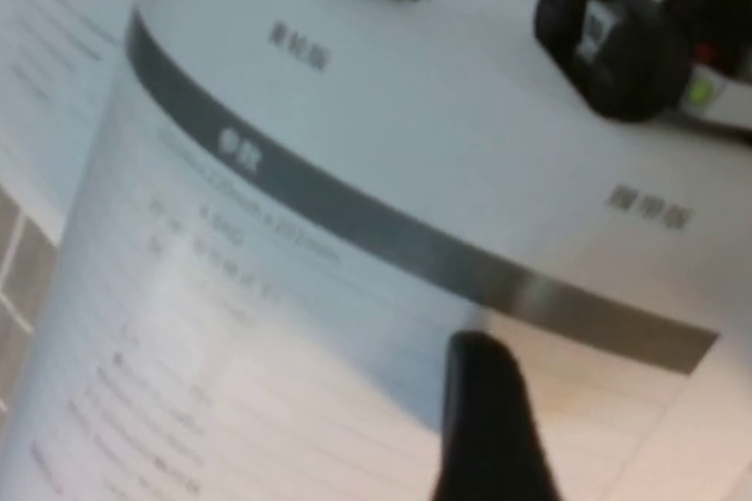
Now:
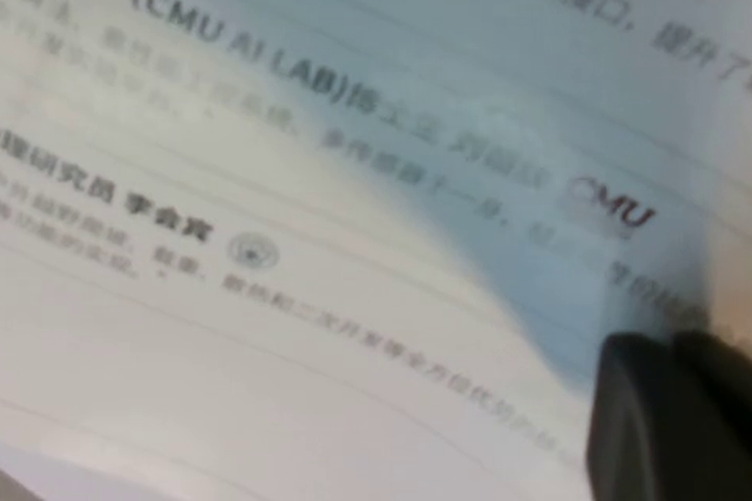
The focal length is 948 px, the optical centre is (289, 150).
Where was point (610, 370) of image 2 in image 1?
on the gripper
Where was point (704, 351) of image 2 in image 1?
on the gripper
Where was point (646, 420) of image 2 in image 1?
on the gripper
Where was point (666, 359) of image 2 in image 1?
on the gripper
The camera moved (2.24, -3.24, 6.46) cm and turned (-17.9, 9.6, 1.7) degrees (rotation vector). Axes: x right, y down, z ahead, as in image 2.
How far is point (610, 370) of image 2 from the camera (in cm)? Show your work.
Match in image 1: it moves with the camera, so can't triangulate
Estimated depth ≈ 11.2 cm
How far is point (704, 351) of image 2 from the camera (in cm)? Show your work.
Match in image 1: it moves with the camera, so can't triangulate
Estimated depth ≈ 10.8 cm
